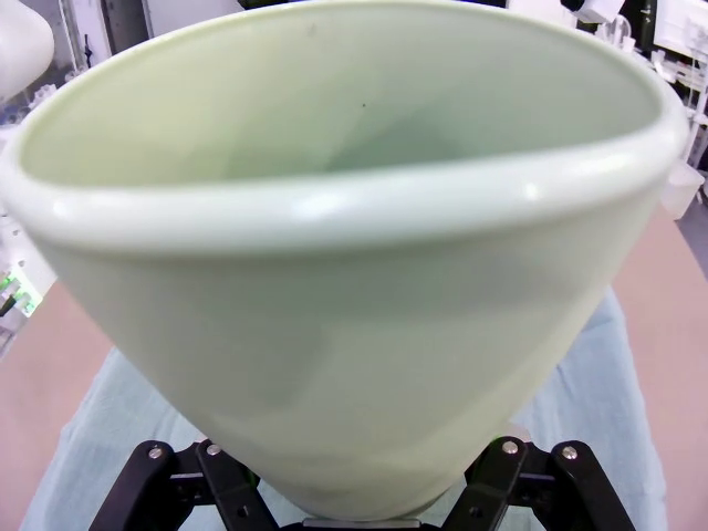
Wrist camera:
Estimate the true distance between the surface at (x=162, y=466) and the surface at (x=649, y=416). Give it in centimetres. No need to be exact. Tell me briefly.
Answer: Roughly 25 cm.
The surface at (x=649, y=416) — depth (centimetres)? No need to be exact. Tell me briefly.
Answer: About 18 cm.
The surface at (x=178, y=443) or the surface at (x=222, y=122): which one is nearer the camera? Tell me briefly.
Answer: Looks like the surface at (x=222, y=122).
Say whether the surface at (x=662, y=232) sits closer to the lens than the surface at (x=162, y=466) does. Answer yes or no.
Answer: no
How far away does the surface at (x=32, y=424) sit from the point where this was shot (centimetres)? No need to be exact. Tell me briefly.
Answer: I'd say 19 cm.
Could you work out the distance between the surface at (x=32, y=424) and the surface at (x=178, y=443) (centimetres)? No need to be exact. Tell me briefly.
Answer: That's roughly 13 cm.
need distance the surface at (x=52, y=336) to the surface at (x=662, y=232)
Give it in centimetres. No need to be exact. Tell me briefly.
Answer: That's roughly 54 cm.
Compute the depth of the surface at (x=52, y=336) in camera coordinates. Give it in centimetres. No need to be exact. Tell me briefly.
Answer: Approximately 25 cm.
